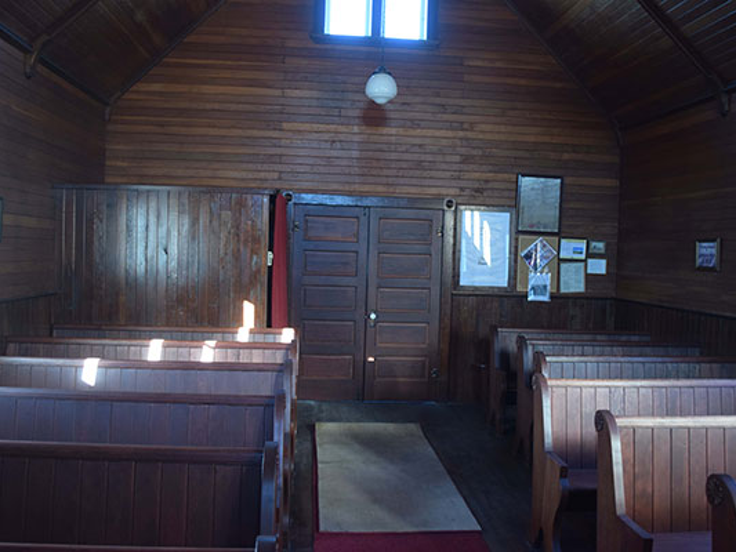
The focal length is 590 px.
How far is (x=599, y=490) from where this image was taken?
2731mm

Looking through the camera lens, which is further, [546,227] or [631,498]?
[546,227]

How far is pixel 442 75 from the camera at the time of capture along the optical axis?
7.12 metres

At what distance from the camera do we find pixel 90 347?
4.60 meters

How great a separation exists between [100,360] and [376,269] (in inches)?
147

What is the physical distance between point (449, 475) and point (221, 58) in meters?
5.25

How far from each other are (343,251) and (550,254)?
2.57 metres

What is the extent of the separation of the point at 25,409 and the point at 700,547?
3.24 m

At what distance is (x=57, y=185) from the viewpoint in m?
5.60

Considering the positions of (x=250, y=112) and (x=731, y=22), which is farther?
(x=250, y=112)

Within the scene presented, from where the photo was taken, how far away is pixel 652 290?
6.67 m

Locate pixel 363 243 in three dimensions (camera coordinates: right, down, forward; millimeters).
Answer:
(-49, -387, 6984)

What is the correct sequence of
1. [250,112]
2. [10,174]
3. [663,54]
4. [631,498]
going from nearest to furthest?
[631,498] < [10,174] < [663,54] < [250,112]

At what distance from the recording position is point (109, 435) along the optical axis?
2.95 m

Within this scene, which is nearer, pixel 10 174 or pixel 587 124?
pixel 10 174

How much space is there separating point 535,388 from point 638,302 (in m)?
3.97

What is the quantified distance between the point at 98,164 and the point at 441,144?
3.97 metres

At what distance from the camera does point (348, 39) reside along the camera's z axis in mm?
6981

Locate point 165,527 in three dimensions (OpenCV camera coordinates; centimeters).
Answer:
(-78, 97, 226)

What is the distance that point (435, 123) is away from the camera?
7116 mm

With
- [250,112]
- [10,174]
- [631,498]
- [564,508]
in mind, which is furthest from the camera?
[250,112]

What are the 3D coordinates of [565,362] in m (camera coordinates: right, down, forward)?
(1.54, 0.67, 4.58)

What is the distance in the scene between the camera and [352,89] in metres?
7.03
